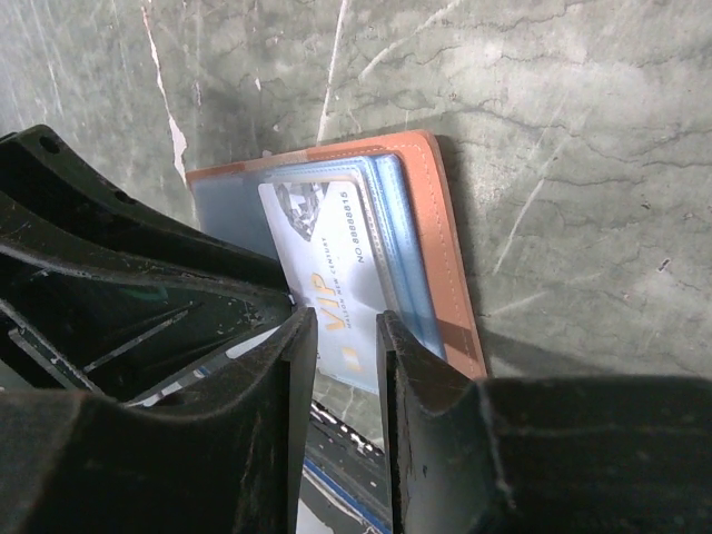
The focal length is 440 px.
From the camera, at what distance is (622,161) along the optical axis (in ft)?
0.31

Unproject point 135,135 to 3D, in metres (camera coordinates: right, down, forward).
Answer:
(-0.142, -0.080, 0.268)

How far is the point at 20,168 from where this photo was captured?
0.16m

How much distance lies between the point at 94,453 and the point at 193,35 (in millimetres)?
194

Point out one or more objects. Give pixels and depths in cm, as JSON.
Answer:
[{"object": "silver-white credit card", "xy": [324, 256], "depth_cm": 16.1}, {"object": "card holder", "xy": [428, 223], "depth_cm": 12.8}]

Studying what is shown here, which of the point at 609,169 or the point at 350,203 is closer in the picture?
the point at 609,169

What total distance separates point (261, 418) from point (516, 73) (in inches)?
3.64

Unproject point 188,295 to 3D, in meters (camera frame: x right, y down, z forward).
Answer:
(-0.068, 0.012, 0.169)

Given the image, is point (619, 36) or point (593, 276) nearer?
point (619, 36)

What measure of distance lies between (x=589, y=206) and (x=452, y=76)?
0.05m

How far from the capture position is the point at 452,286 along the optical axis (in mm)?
132

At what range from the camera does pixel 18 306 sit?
146mm

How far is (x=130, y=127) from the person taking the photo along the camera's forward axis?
269mm

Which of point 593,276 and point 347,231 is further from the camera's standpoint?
point 347,231

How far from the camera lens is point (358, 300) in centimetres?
16.1

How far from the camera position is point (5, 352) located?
0.15 meters

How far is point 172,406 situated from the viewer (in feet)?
0.22

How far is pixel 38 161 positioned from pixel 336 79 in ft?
0.38
